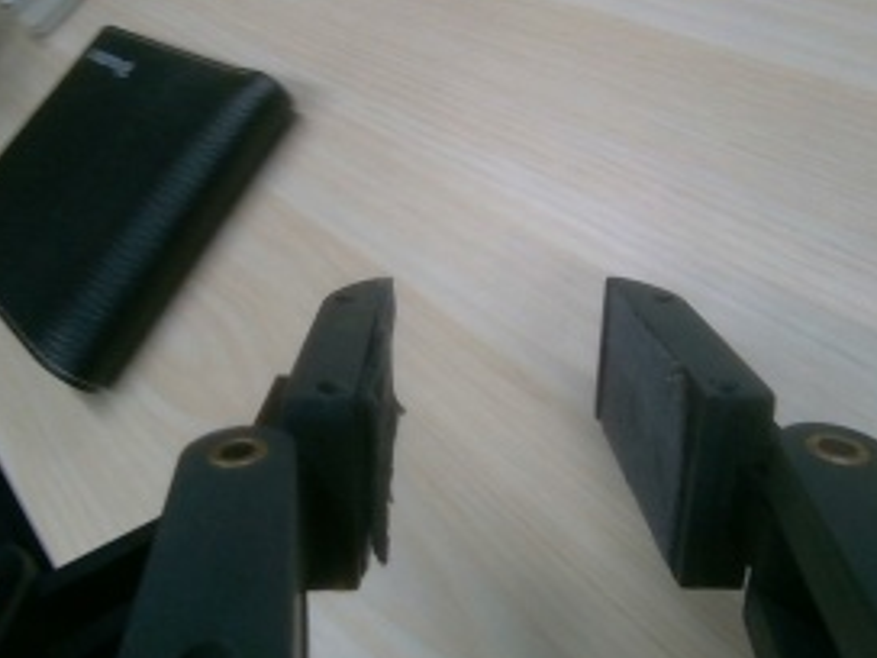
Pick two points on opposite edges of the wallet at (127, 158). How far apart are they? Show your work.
True span: about 9.8 cm
Endpoints: (12, 326), (198, 55)
Apparent span = sqrt((198 - 12)^2 + (326 - 55)^2) = 329 px
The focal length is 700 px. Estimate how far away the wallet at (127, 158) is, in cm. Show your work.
Depth = focal length * true span / apparent span = 700 * 9.8 / 329 = 20.9 cm
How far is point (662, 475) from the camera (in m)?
0.08
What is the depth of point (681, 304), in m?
0.09
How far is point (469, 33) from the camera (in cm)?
18.9
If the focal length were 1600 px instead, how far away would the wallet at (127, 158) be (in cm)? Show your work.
Depth = focal length * true span / apparent span = 1600 * 9.8 / 329 = 47.7 cm
